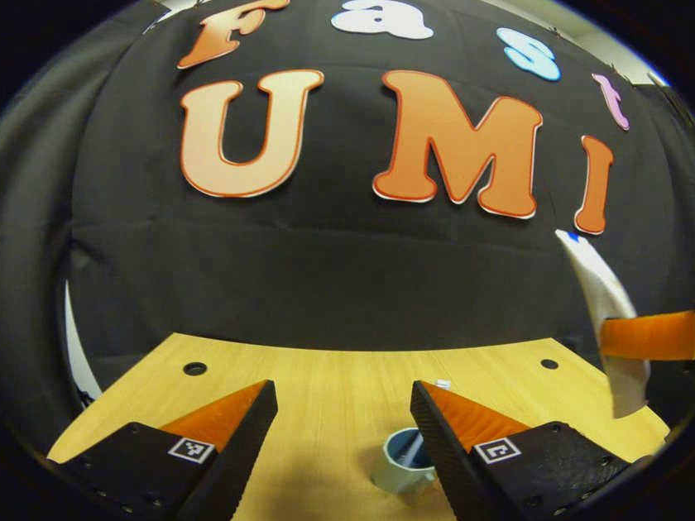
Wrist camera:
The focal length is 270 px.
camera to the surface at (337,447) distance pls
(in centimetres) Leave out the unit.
30.3
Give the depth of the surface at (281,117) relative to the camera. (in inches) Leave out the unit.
17.2
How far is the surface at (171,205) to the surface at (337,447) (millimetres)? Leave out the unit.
610
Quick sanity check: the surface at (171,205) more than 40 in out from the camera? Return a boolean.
false
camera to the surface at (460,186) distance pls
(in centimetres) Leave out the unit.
47.5
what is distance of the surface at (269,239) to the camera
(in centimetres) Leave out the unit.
50.2
